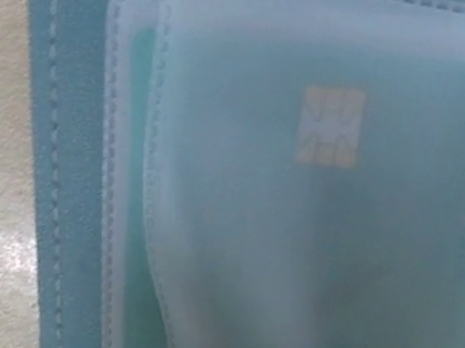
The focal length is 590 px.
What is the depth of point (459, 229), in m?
0.083
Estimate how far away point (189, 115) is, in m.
0.079
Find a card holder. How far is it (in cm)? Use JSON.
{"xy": [66, 187], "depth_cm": 8.9}
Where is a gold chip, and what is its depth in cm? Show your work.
Position in the image: (334, 127)
Endpoints: (324, 164), (336, 87)
Span in the image = √((336 - 324)² + (164 - 87)²) = 78 px
Actual span ≈ 1.0 cm
Depth = focal length × actual span / span in the image = 590 × 1.0 / 78 = 7.6 cm
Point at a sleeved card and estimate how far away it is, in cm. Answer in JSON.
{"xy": [417, 187], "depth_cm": 8.1}
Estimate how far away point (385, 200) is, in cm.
8.1
